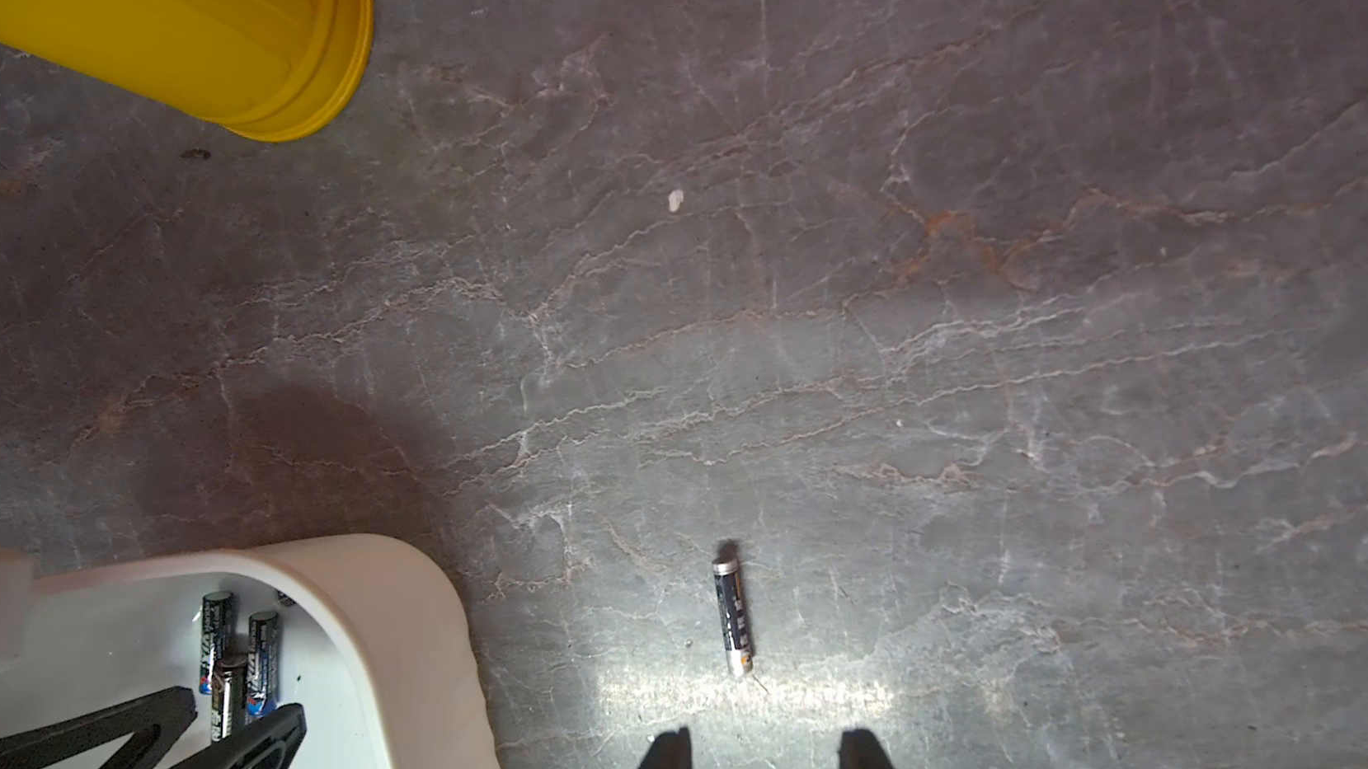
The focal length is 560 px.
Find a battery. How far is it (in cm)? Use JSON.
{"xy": [730, 598], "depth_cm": 21.1}
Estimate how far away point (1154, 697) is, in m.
0.205
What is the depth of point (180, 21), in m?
0.162
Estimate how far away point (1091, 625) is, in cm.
20.4
